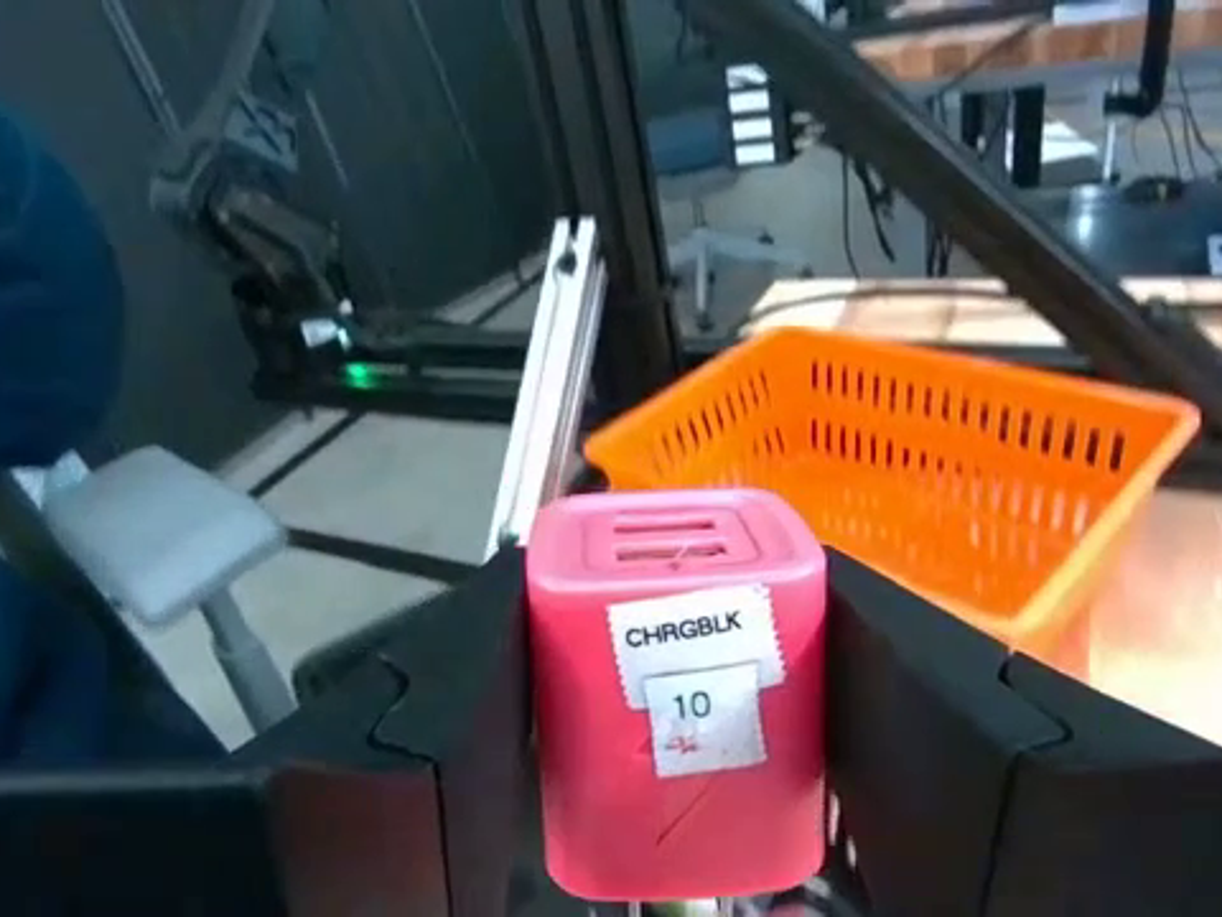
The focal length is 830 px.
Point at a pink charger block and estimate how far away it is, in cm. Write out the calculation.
Position in the image: (675, 574)
Endpoints: (536, 699), (821, 691)
Size in the image = √((821 − 536)² + (699 − 691)²) = 285 px
Real size ≈ 3.0 cm
Distance from the camera = focal length × real size ÷ size in the image = 830 × 3.0 ÷ 285 = 8.7 cm
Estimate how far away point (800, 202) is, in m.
2.726
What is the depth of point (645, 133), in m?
0.320
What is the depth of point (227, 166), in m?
0.422
